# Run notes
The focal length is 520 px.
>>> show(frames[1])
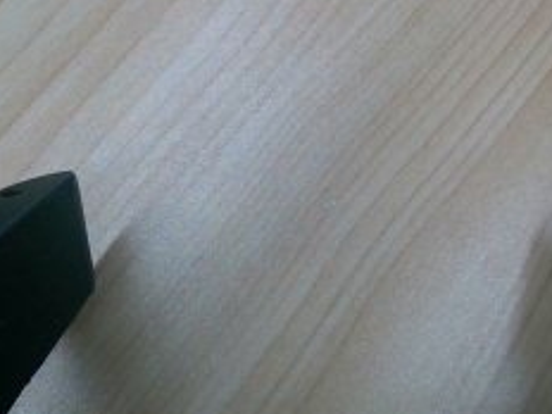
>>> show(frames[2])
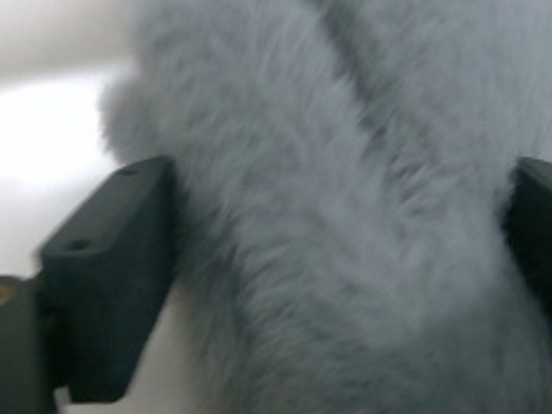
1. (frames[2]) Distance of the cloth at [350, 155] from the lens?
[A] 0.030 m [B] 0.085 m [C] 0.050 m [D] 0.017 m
B
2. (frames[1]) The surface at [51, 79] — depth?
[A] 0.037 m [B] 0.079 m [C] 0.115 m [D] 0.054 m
C
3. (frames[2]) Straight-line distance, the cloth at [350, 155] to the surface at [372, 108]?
0.009 m
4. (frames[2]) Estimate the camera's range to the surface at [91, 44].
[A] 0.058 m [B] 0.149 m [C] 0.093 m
B
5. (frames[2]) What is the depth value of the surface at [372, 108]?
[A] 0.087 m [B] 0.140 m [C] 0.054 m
A
